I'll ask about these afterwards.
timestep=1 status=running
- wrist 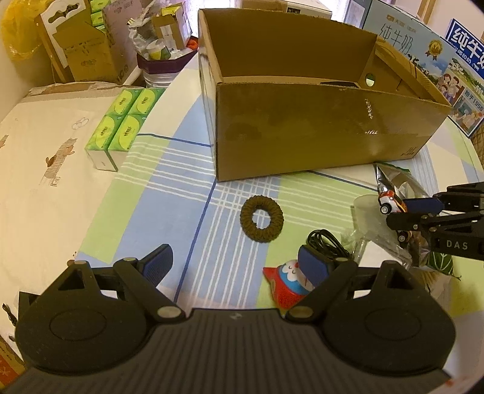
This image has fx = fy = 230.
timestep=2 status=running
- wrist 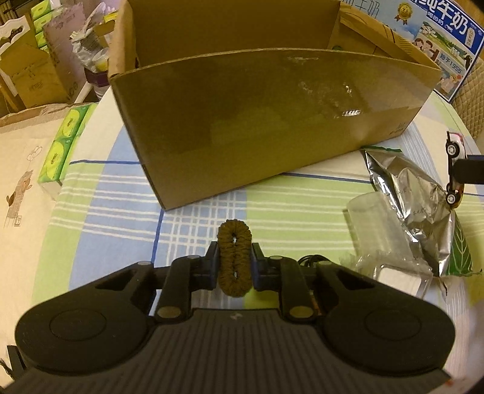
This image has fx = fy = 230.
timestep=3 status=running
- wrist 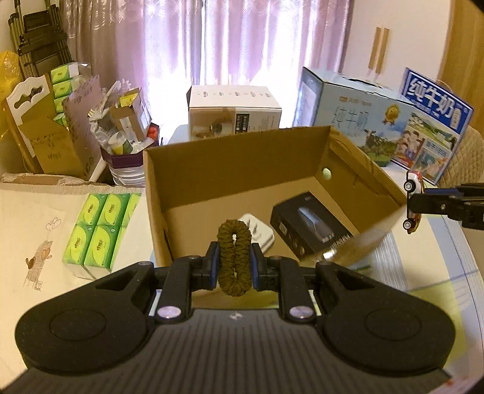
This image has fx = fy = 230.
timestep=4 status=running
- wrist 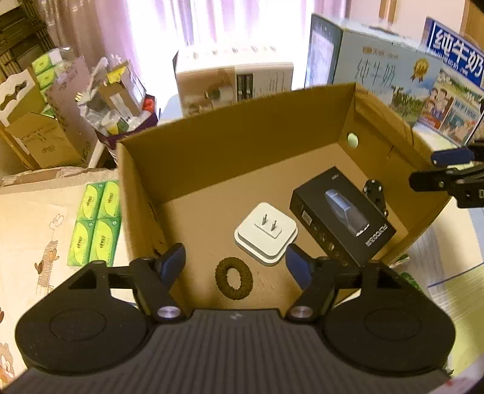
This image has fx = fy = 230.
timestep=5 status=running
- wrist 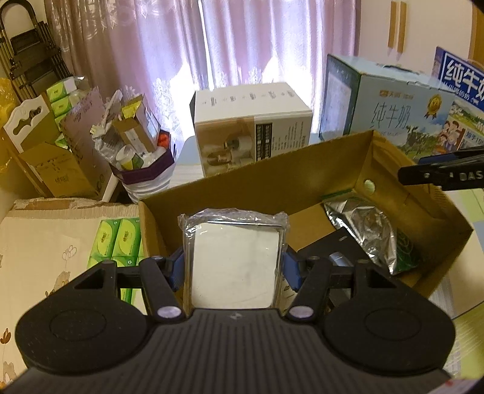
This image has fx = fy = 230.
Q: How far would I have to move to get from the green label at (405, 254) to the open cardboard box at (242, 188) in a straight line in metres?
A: 0.224 m
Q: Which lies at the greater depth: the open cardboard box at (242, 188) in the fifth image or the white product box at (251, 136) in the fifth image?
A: the white product box
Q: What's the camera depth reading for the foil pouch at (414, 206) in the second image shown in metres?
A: 0.166 m
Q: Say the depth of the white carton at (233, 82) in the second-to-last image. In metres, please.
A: 0.302 m
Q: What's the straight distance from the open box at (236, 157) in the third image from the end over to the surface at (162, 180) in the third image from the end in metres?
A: 0.119 m
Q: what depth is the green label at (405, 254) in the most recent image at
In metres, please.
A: 0.216 m
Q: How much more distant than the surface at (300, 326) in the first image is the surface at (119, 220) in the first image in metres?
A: 0.160 m
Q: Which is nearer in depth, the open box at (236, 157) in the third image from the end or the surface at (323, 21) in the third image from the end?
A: the open box at (236, 157) in the third image from the end
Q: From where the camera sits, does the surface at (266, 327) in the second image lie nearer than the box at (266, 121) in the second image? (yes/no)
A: yes
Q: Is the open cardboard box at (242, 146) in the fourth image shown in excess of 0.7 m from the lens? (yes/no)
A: no
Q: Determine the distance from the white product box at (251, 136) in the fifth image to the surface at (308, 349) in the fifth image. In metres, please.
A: 0.306 m
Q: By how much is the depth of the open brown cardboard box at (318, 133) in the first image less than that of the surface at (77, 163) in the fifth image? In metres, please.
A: 0.497 m
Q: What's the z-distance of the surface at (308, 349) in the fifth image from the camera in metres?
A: 0.044 m
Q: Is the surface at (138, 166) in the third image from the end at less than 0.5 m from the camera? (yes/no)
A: no
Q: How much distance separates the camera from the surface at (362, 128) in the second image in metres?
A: 0.185 m
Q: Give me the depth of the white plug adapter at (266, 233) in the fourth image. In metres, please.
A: 0.248 m
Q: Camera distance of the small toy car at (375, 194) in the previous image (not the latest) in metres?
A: 0.279 m
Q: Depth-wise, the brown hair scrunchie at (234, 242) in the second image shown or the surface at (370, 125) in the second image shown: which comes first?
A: the brown hair scrunchie at (234, 242) in the second image shown
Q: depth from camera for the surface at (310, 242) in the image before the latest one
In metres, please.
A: 0.265 m
